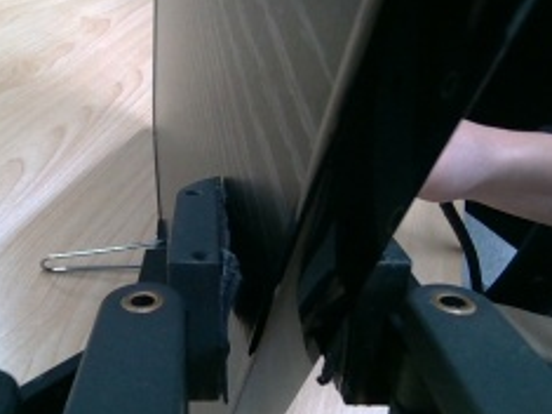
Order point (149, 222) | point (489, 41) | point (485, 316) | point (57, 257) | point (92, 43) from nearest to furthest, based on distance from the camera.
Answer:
point (489, 41) → point (485, 316) → point (57, 257) → point (149, 222) → point (92, 43)

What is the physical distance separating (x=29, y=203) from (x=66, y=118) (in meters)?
0.091

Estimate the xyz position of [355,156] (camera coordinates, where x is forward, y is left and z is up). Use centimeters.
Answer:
(6.3, -0.9, 0.6)

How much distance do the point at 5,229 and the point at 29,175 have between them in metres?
0.048

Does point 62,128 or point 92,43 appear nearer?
point 62,128

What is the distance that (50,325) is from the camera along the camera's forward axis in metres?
0.264

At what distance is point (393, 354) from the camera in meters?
0.084

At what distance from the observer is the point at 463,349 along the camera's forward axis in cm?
6.9

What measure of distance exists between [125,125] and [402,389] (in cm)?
35.9

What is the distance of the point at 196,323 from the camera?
82 millimetres

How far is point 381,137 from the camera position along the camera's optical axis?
0.199ft

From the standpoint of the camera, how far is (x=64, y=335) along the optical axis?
0.869 feet

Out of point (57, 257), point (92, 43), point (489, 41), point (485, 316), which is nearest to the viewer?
point (489, 41)

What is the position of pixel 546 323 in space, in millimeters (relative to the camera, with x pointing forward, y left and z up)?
(507, -250, -109)

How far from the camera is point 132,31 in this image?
1.607ft

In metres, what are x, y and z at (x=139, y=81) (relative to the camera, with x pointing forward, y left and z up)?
(0.444, 0.122, 0.112)

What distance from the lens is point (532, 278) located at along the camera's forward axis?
59.6 cm

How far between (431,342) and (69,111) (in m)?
0.366

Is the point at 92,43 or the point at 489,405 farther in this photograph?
the point at 92,43

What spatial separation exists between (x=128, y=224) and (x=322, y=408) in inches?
6.77

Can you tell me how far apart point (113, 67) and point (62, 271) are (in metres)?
0.223

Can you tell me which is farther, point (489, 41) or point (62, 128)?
point (62, 128)

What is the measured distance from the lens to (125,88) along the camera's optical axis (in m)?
0.428
